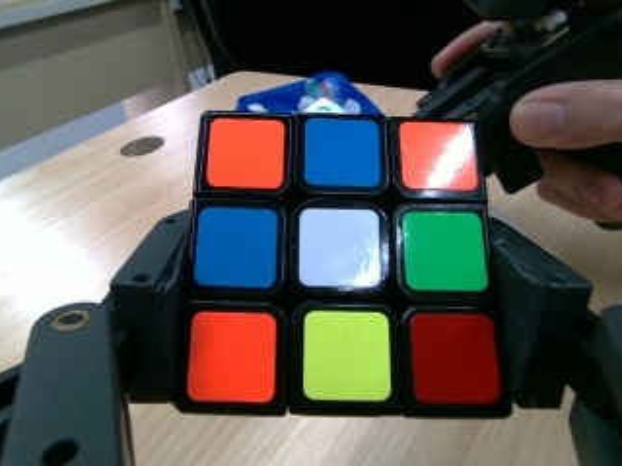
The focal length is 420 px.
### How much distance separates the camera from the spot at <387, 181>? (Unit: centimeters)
about 8.9 centimetres

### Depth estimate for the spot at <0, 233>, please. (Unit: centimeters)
about 33.6 centimetres

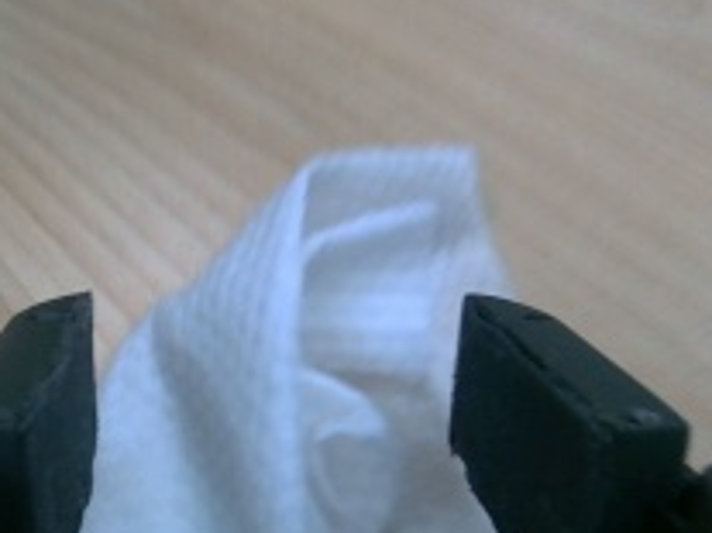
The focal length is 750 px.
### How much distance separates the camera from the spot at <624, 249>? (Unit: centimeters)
about 14.8 centimetres

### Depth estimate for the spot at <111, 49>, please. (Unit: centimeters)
about 17.1 centimetres

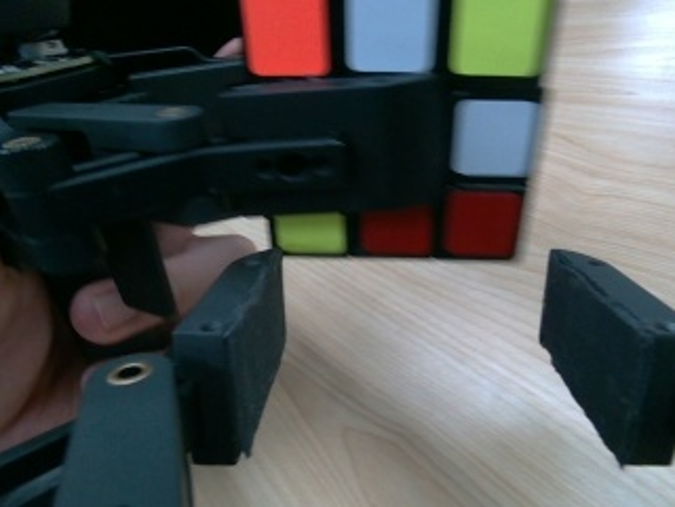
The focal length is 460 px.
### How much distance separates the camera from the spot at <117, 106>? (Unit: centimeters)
about 7.4 centimetres

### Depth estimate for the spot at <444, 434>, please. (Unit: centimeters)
about 17.9 centimetres

